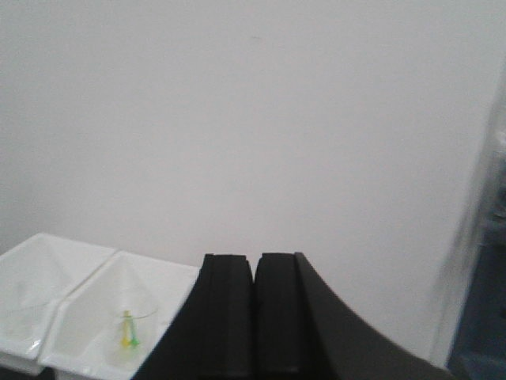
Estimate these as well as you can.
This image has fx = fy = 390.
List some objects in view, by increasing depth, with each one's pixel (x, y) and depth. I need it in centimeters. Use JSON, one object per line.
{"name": "green and yellow object", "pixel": [130, 339], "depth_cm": 61.5}
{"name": "white plastic bin", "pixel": [107, 327], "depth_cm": 67.5}
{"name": "white plastic bin", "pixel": [37, 273], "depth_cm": 71.2}

